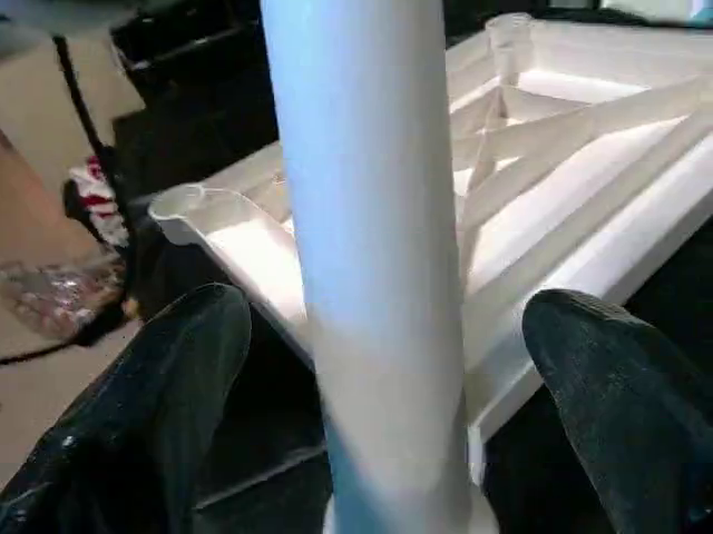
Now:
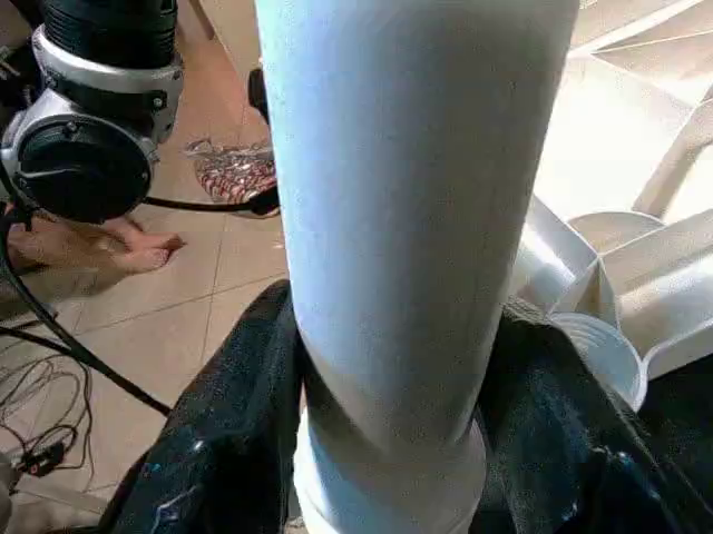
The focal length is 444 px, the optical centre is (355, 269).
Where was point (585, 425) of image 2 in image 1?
on the gripper
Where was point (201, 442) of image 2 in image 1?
on the gripper
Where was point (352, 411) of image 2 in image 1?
out of view
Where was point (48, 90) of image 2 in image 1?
out of view
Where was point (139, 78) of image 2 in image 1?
out of view
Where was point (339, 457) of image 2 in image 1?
out of view
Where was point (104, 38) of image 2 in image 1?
out of view
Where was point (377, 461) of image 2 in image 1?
out of view
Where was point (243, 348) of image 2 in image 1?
on the gripper
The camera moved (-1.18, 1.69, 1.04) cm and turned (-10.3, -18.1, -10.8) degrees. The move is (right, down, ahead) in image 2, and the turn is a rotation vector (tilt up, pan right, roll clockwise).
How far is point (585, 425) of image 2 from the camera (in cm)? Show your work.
Match in image 1: it moves with the camera, so can't triangulate
Depth ≈ 6.4 cm
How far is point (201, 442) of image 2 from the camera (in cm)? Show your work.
Match in image 1: it moves with the camera, so can't triangulate
Depth ≈ 5.9 cm
